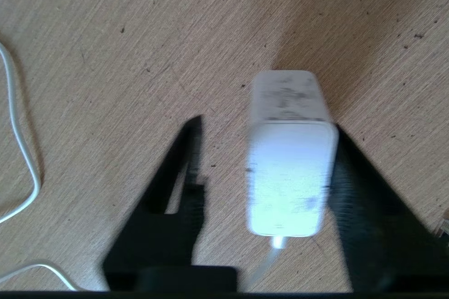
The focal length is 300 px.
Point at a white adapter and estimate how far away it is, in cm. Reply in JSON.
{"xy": [293, 135], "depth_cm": 9.7}
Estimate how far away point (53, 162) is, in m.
0.17
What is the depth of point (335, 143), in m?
0.10
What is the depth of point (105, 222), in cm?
17.9
